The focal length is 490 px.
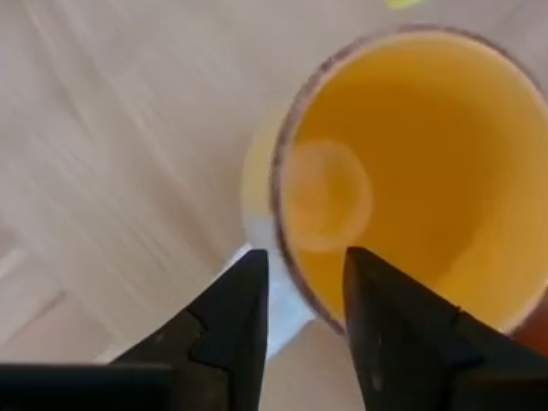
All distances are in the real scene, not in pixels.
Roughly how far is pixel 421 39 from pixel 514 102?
0.107 feet

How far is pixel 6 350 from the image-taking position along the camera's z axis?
32.6cm

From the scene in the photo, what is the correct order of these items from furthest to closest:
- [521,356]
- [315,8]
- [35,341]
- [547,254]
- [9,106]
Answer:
[35,341], [315,8], [9,106], [547,254], [521,356]

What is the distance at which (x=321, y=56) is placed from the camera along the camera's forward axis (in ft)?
0.74

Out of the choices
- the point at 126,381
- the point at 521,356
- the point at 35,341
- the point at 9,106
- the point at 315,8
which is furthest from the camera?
the point at 35,341

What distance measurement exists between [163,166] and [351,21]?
11.4cm

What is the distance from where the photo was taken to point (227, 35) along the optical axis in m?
0.21

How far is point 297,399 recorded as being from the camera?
0.754 ft

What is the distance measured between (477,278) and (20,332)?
0.30 m

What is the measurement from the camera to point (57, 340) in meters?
0.33

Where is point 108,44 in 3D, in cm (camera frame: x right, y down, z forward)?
(-7.1, -6.9, 20.2)

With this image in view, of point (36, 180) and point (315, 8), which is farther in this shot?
point (315, 8)

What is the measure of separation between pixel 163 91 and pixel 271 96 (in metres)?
0.05

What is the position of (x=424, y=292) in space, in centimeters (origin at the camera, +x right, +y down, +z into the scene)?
(2.5, 1.4, 8.2)

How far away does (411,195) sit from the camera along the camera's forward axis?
17.4 cm

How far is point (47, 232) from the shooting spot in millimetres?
197

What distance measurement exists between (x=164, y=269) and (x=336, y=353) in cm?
9.2

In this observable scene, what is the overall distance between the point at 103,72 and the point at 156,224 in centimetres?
6.9

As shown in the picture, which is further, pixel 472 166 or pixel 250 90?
pixel 250 90

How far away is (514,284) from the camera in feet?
0.45

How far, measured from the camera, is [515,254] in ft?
0.46

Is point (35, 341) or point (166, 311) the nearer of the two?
point (166, 311)

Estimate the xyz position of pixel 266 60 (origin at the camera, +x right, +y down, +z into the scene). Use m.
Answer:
(-0.004, -0.067, 0.220)
